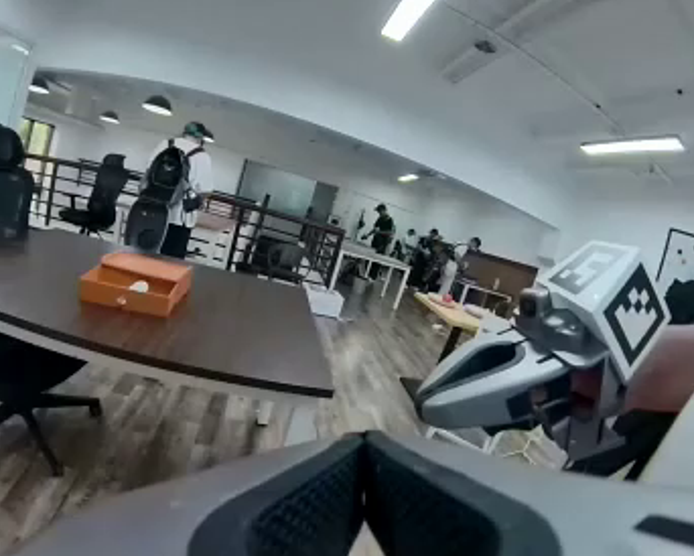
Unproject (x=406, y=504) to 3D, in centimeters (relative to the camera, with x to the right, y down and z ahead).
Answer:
(1.8, 6.8, 7.8)

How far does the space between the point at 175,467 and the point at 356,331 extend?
256.2cm

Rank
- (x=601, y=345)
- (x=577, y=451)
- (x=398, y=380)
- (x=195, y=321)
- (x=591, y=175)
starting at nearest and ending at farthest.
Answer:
1. (x=601, y=345)
2. (x=577, y=451)
3. (x=195, y=321)
4. (x=398, y=380)
5. (x=591, y=175)

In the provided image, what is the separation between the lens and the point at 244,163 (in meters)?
5.179

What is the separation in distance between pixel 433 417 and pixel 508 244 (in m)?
6.315

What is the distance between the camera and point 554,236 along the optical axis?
5007mm

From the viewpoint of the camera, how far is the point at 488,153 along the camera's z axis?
4261mm

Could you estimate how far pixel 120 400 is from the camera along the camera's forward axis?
4.342ft

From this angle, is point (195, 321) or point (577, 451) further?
point (195, 321)

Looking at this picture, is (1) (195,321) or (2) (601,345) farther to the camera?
(1) (195,321)

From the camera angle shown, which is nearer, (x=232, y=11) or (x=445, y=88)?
(x=232, y=11)

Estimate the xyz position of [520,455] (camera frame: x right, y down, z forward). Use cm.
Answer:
(127.7, 131.0, 187.3)

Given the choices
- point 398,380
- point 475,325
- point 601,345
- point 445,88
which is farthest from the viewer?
point 445,88

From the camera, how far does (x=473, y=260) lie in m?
5.626

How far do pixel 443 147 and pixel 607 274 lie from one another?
177.82 inches

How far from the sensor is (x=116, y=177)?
10.185ft

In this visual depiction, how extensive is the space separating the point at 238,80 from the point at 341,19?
1463 mm

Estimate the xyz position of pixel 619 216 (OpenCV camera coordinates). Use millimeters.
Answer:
(4227, -992, 3756)

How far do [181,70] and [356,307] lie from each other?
3972mm

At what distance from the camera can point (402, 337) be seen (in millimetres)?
3783

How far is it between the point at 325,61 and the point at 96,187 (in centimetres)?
324.9

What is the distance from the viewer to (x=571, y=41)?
6.947 ft

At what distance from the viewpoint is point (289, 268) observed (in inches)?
153.34
